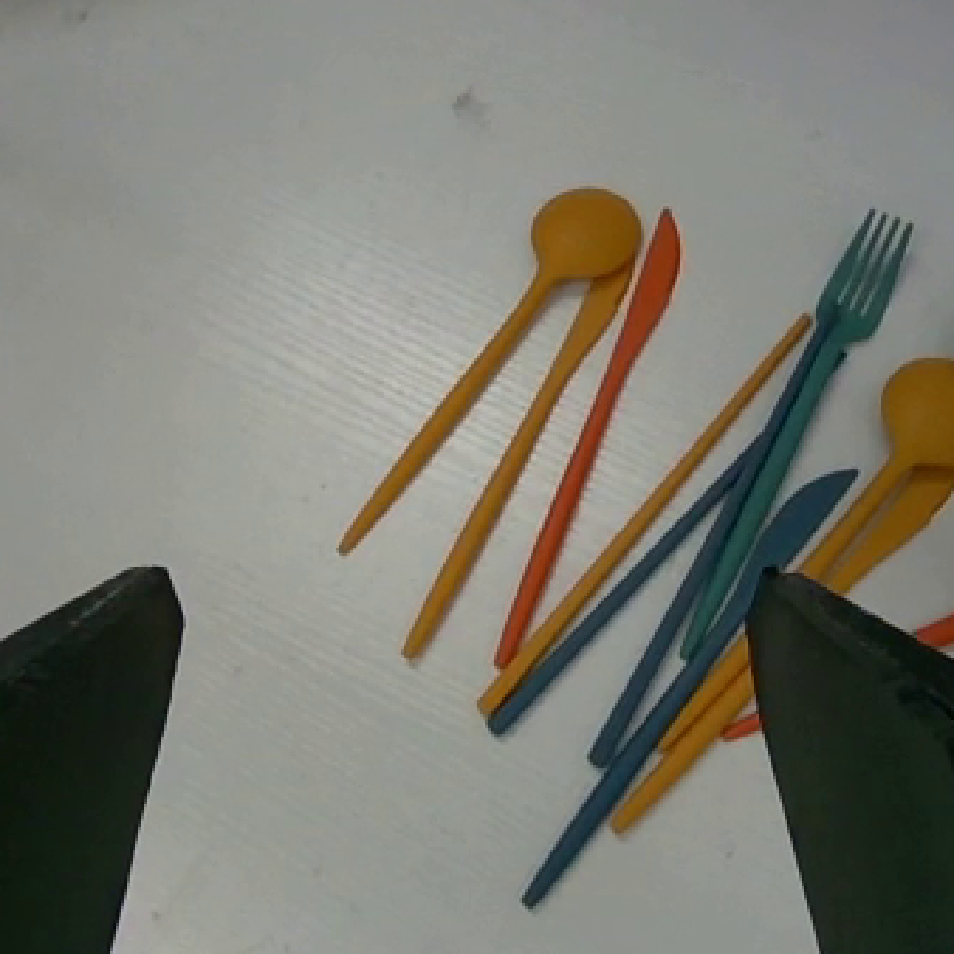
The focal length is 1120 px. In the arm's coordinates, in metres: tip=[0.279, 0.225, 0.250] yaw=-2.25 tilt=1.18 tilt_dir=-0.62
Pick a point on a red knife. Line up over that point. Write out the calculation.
Red knife: pixel (608, 402)
Spot straight below the gripper: (571, 728)
Offset right in the image ≈ 0.017 m
Offset up in the image ≈ 0.117 m
Image right, in the arm's axes = (cos(yaw), sin(yaw)) = (cos(-2.25), sin(-2.25)) = (-0.628, -0.778)
Image up, in the arm's axes = (-sin(yaw), cos(yaw)) = (0.778, -0.628)
Move = offset right * image right + offset up * image up = 0.017 * (-0.628, -0.778) + 0.117 * (0.778, -0.628) = (0.080, -0.087) m
New position = tip + move = (0.279, 0.225) + (0.080, -0.087) = (0.359, 0.138) m
Length of the move = sqrt(0.080^2 + (-0.087)^2) = 0.118 m
Lined up already (within 0.02 m)? 0.118 >= 0.02, so no
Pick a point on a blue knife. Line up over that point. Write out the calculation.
Blue knife: pixel (698, 667)
Spot straight below the gripper: (571, 728)
Offset right in the image ≈ 0.044 m
Offset up in the image ≈ 0.019 m
Image right, in the arm's axes = (cos(yaw), sin(yaw)) = (cos(-2.25), sin(-2.25)) = (-0.628, -0.778)
Image up, in the arm's axes = (-sin(yaw), cos(yaw)) = (0.778, -0.628)
Move = offset right * image right + offset up * image up = 0.044 * (-0.628, -0.778) + 0.019 * (0.778, -0.628) = (-0.013, -0.046) m
New position = tip + move = (0.279, 0.225) + (-0.013, -0.046) = (0.266, 0.179) m
Length of the move = sqrt((-0.013)^2 + (-0.046)^2) = 0.048 m
Lined up already (within 0.02 m)? 0.048 >= 0.02, so no
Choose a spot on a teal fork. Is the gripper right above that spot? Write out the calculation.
Teal fork: pixel (819, 359)
Spot straight below the gripper: (571, 728)
Offset right in the image ≈ 0.094 m
Offset up in the image ≈ 0.127 m
Image right, in the arm's axes = (cos(yaw), sin(yaw)) = (cos(-2.25), sin(-2.25)) = (-0.628, -0.778)
Image up, in the arm's axes = (-sin(yaw), cos(yaw)) = (0.778, -0.628)
Move = offset right * image right + offset up * image up = 0.094 * (-0.628, -0.778) + 0.127 * (0.778, -0.628) = (0.040, -0.153) m
New position = tip + move = (0.279, 0.225) + (0.040, -0.153) = (0.319, 0.072) m
Length of the move = sqrt(0.040^2 + (-0.153)^2) = 0.158 m
Lined up (within 0.02 m)? 0.158 >= 0.02, so no
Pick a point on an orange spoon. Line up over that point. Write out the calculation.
Orange spoon: pixel (537, 275)
Spot straight below the gripper: (571, 728)
Offset right in the image ≈ -0.007 m
Offset up in the image ≈ 0.169 m
Image right, in the arm's axes = (cos(yaw), sin(yaw)) = (cos(-2.25), sin(-2.25)) = (-0.628, -0.778)
Image up, in the arm's axes = (-sin(yaw), cos(yaw)) = (0.778, -0.628)
Move = offset right * image right + offset up * image up = -0.007 * (-0.628, -0.778) + 0.169 * (0.778, -0.628) = (0.136, -0.101) m
New position = tip + move = (0.279, 0.225) + (0.136, -0.101) = (0.415, 0.124) m
Length of the move = sqrt(0.136^2 + (-0.101)^2) = 0.169 m
Lined up already (within 0.02 m)? 0.169 >= 0.02, so no
